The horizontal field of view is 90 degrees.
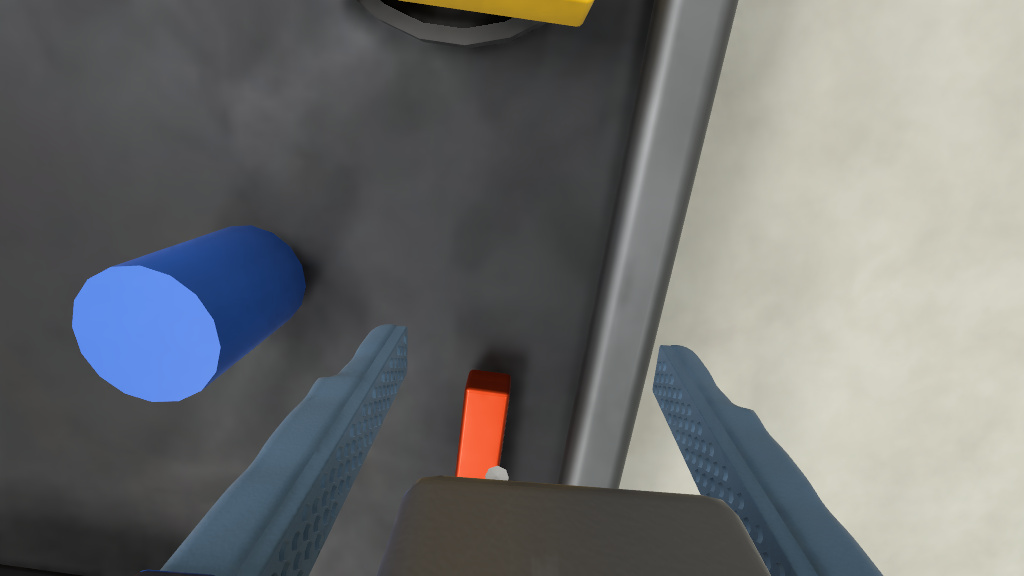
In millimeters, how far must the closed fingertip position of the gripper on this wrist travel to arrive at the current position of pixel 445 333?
57

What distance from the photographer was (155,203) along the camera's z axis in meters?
0.200

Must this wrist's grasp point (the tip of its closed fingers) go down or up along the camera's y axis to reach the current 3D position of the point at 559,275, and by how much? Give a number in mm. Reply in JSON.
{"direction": "up", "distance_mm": 28}

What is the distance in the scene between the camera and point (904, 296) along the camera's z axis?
1.073 meters

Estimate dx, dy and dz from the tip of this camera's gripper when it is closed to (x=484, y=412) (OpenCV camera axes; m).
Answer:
(-0.017, 0.026, 0.035)

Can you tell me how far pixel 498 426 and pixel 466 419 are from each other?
13 millimetres

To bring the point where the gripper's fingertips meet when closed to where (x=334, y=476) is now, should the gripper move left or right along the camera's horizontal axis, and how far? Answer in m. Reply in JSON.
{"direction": "left", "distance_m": 0.042}

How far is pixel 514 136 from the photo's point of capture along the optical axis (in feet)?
0.614

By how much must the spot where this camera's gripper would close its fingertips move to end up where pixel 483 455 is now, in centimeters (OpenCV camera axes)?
(-1.8, 4.5, 4.2)

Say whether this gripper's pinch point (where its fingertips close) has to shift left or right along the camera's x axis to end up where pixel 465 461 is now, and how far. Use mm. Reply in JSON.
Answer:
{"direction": "left", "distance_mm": 25}

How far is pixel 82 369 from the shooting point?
224 millimetres

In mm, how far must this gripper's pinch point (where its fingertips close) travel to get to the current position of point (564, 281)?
47

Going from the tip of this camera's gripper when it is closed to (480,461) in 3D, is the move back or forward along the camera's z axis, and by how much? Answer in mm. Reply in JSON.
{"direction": "forward", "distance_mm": 42}

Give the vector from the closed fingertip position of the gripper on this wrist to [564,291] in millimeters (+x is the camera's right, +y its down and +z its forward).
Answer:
(15, -22, 38)

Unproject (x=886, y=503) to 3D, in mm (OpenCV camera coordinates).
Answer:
(902, 519, 1231)

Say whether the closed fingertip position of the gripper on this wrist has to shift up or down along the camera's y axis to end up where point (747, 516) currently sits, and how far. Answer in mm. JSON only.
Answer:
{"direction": "down", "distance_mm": 21}

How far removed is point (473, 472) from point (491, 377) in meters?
0.040

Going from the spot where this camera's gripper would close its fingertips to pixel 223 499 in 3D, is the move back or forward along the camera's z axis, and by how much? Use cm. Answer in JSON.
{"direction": "back", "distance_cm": 8.0}

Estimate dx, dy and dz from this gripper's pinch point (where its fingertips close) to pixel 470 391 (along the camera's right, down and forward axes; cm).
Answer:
(-2.3, 1.8, 3.3)
